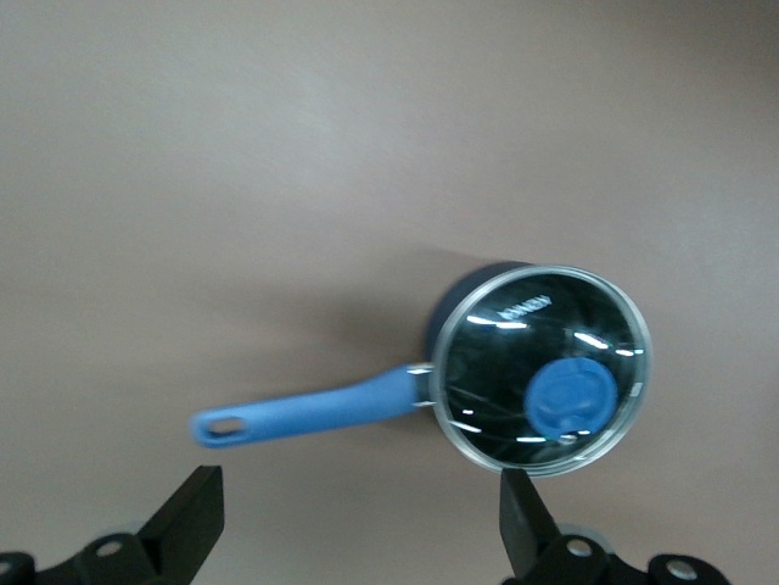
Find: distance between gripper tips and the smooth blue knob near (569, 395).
206 mm
